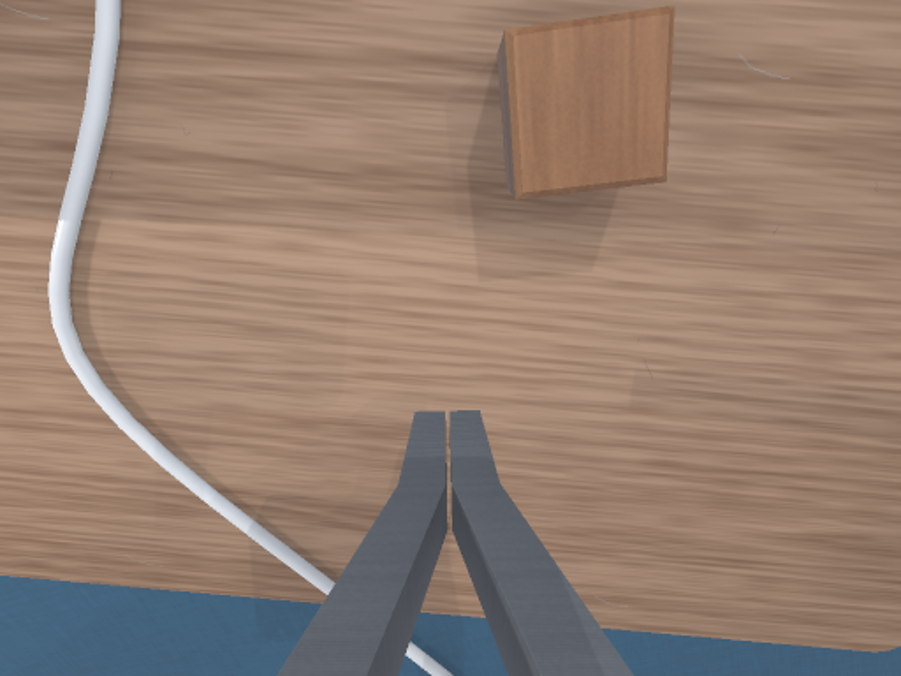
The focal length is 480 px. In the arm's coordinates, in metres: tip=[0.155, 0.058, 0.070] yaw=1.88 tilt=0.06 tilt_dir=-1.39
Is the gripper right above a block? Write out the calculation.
Block: at (586, 102)
Going straight down, the gripper lands at: (452, 365)
Error right in the image: about 0.029 m
Error up in the image: about 0.075 m
Image right, in the arm's axes = (cos(yaw), sin(yaw)) = (cos(1.88), sin(1.88)) = (-0.304, 0.953)
Image up, in the arm's axes = (-sin(yaw), cos(yaw)) = (-0.953, -0.304)
Move = error right * image right + error up * image up = 0.029 * (-0.304, 0.953) + 0.075 * (-0.953, -0.304) = (-0.080, 0.005) m
Target = tip + move = (0.155, 0.058) + (-0.080, 0.005) = (0.075, 0.063) m
Distance to move = sqrt((-0.080)^2 + 0.005^2) = 0.080 m
Lined up (within 0.02 m)? 0.080 >= 0.02, so no
